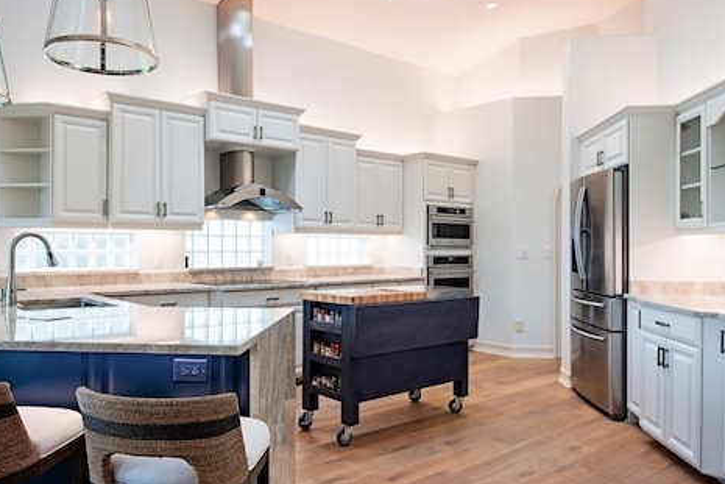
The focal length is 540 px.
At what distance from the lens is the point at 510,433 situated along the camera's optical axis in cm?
369

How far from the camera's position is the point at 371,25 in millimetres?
6000

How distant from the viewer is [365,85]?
21.3 ft

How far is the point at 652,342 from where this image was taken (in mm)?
3534

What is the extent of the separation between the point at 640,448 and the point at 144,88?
465cm

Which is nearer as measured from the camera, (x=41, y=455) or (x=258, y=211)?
(x=41, y=455)

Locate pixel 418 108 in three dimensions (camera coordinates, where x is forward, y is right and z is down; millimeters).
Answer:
(7062, 711, -1726)

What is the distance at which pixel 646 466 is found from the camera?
10.5 feet

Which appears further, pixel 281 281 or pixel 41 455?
pixel 281 281

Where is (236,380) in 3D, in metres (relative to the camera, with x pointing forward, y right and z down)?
(1.90, -0.46, 0.49)

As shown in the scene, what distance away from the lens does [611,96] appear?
4.88 metres

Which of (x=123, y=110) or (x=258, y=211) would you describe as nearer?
(x=123, y=110)

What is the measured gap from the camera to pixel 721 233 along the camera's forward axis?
3499 millimetres

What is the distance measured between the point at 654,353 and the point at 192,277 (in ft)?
12.0

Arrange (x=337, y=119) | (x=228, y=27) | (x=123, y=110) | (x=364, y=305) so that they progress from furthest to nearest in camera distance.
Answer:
1. (x=337, y=119)
2. (x=228, y=27)
3. (x=123, y=110)
4. (x=364, y=305)

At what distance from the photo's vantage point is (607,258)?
160 inches

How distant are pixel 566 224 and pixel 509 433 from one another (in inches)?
85.1

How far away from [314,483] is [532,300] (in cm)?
407

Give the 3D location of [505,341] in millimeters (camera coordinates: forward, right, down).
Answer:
(6282, 1628, 1135)

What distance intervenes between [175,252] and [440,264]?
3.03 meters

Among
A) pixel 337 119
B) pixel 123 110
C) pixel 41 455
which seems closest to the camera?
pixel 41 455

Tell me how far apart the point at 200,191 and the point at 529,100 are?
387 centimetres

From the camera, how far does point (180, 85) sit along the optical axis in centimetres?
487
